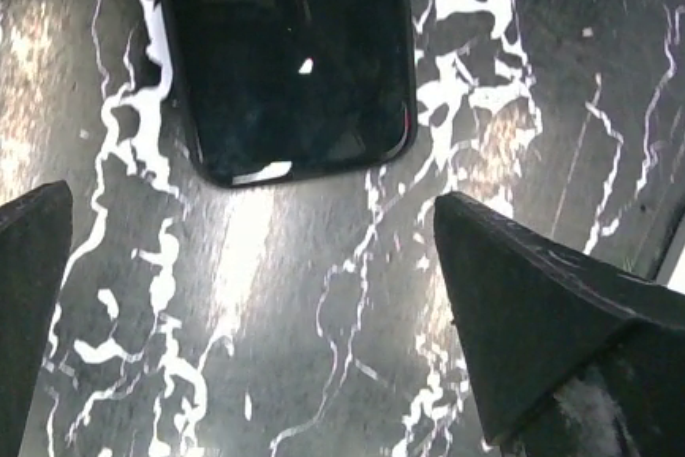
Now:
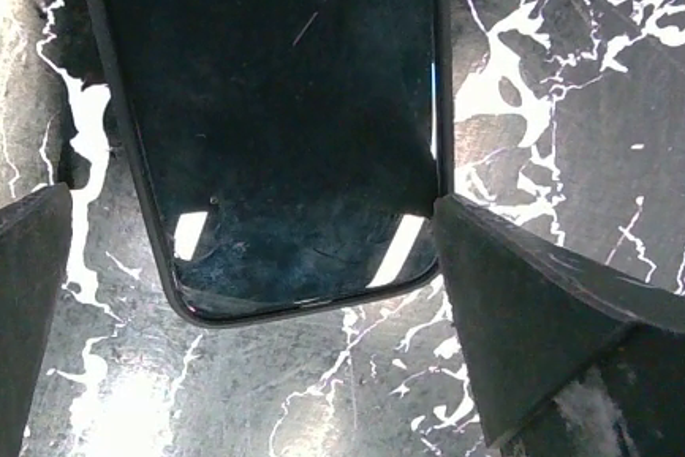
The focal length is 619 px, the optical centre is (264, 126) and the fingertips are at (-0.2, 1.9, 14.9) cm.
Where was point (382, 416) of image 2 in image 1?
[409, 291]
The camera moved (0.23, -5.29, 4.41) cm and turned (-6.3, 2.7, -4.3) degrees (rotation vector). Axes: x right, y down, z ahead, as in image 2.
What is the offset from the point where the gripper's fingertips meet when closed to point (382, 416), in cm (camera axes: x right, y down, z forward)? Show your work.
Match in image 1: (409, 291)
Lens distortion: small
With the camera's turn undone = (409, 291) rotated by (6.3, -2.7, 4.3) degrees = (366, 228)
Shift in y = 228 − 416 = -188 px
Pixels from centre = 228 − 126 = 102 px
Depth = (focal length × move down − pixels from centre × move ahead) / shift = (619 × (-5.29) − 102 × 4.41) / (-188) = (-3274.51 − 449.82) / (-188) = -3724.33 / (-188) = 19.8 cm
Right of the camera = (x − centre x) × depth / focal length = (382 − 264) × 19.8 / 619 = 3.8 cm
Down from the camera = (y − centre y) × depth / focal length = (416 − 126) × 19.8 / 619 = 9.3 cm
Offset = (right, down, depth) − fingertips = (3.8, 9.3, 19.8) − (-0.2, 1.9, 14.9) = (4.0, 7.4, 4.9) cm
Between the fingers? no
